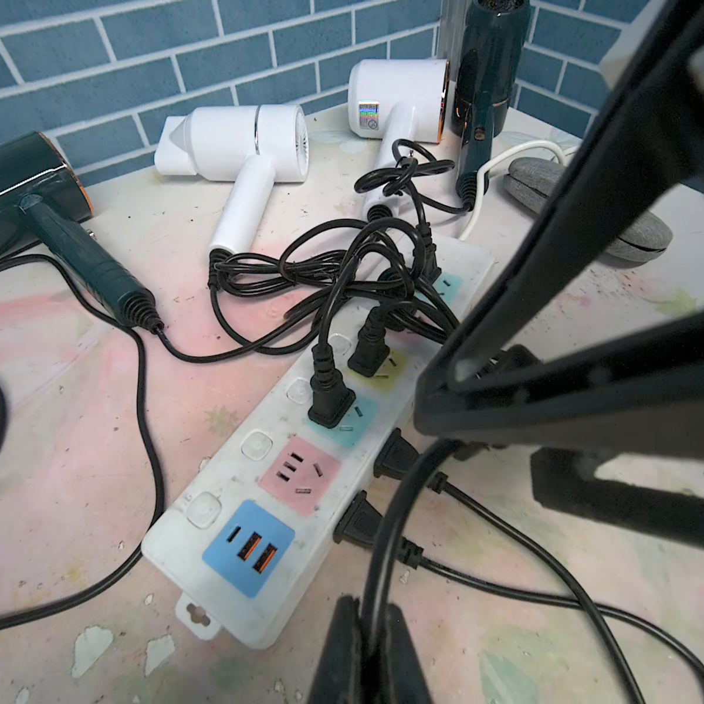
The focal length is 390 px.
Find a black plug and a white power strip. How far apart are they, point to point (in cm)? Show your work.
Black plug: pixel (372, 350), depth: about 24.0 cm
White power strip: pixel (239, 541), depth: about 19.2 cm
Difference in the image plane: about 11.1 cm
Depth difference = 24.0 - 19.2 = 4.8 cm
Total distance = sqrt(difference in the image plane^2 + depth difference^2) = sqrt(11.1^2 + 4.8^2) = 12.1 cm
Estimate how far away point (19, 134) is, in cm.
40.7
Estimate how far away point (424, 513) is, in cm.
22.8
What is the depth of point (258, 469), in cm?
21.3
